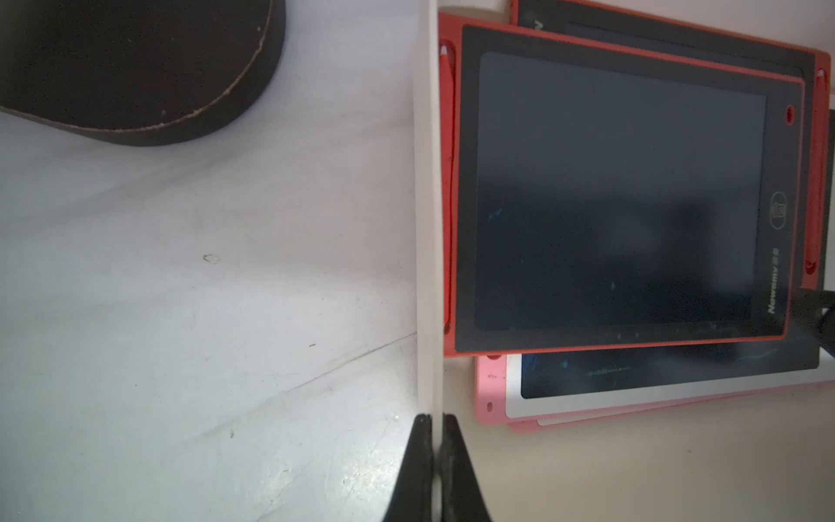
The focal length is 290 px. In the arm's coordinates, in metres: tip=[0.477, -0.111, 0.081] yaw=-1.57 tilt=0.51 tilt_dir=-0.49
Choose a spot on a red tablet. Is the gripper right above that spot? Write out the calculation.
Red tablet: pixel (622, 176)
Going straight down, the gripper lands at: (401, 360)
Error right in the picture ≈ 0.104 m
Error up in the picture ≈ 0.088 m
Picture right, in the arm's axes = (cos(yaw), sin(yaw)) = (cos(-1.57), sin(-1.57)) = (0.001, -1.000)
Picture up, in the arm's axes = (-sin(yaw), cos(yaw)) = (1.000, 0.001)
Move = error right × picture right + error up × picture up = 0.104 × (0.001, -1.000) + 0.088 × (1.000, 0.001) = (0.088, -0.104) m
Goal = tip + move = (0.477, -0.111) + (0.088, -0.104) = (0.565, -0.215) m
Distance to move = √(0.088² + (-0.104)²) = 0.136 m
Lined up (within 0.02 m)? 0.136 ≥ 0.02, so no
